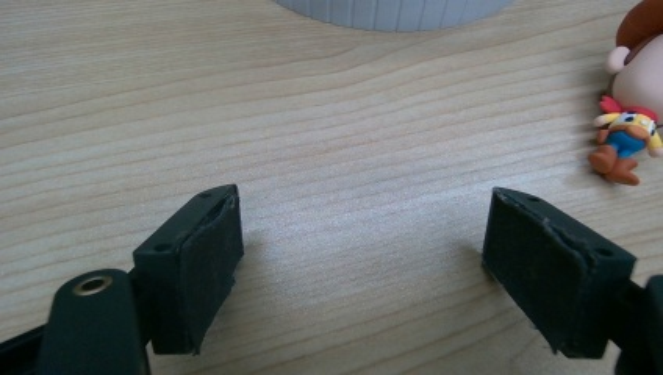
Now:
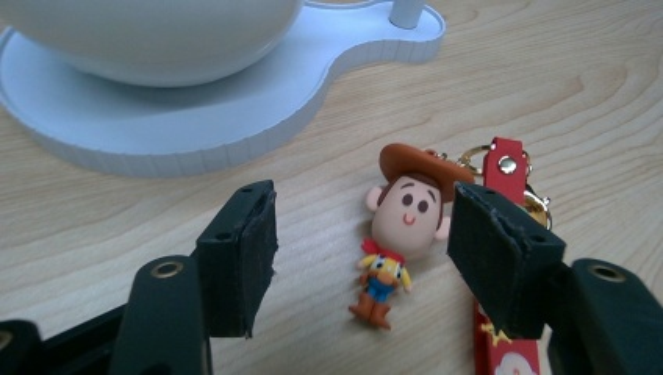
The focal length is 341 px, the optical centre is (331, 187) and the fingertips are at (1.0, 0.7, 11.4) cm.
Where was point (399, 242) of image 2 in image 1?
[655, 98]
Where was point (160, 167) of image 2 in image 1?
[377, 21]
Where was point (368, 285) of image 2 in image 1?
[608, 140]
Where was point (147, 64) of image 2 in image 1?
out of view
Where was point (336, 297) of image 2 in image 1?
[561, 153]
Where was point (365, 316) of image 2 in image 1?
[608, 167]
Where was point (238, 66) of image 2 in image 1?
out of view
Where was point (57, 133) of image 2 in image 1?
out of view
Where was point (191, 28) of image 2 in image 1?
out of view
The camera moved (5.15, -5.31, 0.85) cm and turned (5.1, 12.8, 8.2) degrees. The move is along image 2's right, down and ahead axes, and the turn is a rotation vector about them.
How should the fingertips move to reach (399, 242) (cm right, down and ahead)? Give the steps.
Match in image 1: (655, 98)
Lens distortion: small
Corrected for the turn = (655, 98) rotated by (-5.1, -12.8, -8.2) degrees = (519, 108)
Shift in y = 108 - 242 = -134 px
Pixels from centre = 108 - 187 = -79 px
Depth = (focal length * move down - pixels from centre * move ahead) / shift = (341 * (-5.31) - (-79) * 0.85) / (-134) = (-1810.71 - (-67.15)) / (-134) = -1743.56 / (-134) = 13.0 cm
Right of the camera = (x - centre x) * depth / focal length = (399 - 331) * 13.0 / 341 = 2.6 cm
Down from the camera = (y - centre y) * depth / focal length = (242 - 187) * 13.0 / 341 = 2.1 cm
From the fingertips = (right, down, depth) - fingertips = (2.6, 2.1, 13.0) - (1.0, 0.7, 11.4) = (1.6, 1.4, 1.6) cm
Between the fingers? maybe
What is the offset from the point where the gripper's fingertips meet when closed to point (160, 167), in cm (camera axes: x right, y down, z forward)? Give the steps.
Match in image 1: (377, 21)
Lens distortion: small
Corrected for the turn = (377, 21) rotated by (-5.1, -12.8, -8.2) degrees = (279, 57)
Shift in x = 279 - 160 = 119 px
Pixels from centre = 279 - 331 = -52 px
Depth = (focal length * move right - pixels from centre * move ahead) / shift = (341 * 5.15 - (-52) * 0.85) / 119 = (1756.15 - (-44.2)) / 119 = 1800.35 / 119 = 15.1 cm
Right of the camera = (x - centre x) * depth / focal length = (160 - 331) * 15.1 / 341 = -7.6 cm
Down from the camera = (y - centre y) * depth / focal length = (167 - 187) * 15.1 / 341 = -0.9 cm
From the fingertips = (right, down, depth) - fingertips = (-7.6, -0.9, 15.1) - (1.0, 0.7, 11.4) = (-8.6, -1.6, 3.7) cm
Between the fingers? no
